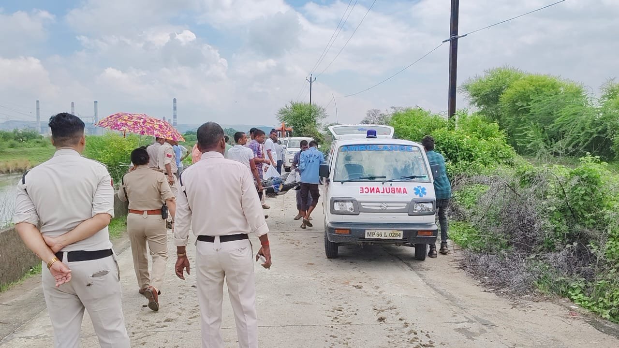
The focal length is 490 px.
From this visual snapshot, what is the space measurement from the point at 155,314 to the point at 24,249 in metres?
2.75

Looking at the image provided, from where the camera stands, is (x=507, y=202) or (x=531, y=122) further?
(x=531, y=122)

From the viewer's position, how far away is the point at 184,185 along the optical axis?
12.4 feet

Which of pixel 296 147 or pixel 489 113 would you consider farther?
pixel 489 113

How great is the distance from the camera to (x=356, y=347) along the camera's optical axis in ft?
14.4

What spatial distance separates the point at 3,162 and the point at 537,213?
39.9 meters

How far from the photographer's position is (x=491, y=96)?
40.8 metres

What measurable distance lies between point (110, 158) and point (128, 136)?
1.90 m

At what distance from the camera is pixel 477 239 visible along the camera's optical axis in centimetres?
811

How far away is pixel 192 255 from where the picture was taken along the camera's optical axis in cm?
784

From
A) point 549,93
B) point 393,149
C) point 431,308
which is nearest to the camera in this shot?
point 431,308

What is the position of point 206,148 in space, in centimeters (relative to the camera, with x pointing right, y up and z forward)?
(-81, 20, 380)

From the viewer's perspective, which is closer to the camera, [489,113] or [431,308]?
[431,308]

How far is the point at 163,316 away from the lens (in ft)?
17.0

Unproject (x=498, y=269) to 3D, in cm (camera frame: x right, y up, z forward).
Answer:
(265, -134, 683)

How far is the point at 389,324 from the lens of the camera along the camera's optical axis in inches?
196

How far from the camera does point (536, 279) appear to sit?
6.35 metres

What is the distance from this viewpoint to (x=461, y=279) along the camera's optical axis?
6832 millimetres

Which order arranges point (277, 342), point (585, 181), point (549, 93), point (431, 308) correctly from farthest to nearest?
point (549, 93)
point (585, 181)
point (431, 308)
point (277, 342)

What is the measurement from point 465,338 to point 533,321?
1.05 metres

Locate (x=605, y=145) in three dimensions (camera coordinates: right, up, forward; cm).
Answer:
(1139, 111, 1873)

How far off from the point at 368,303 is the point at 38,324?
352 cm

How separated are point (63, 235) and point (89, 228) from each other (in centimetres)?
16
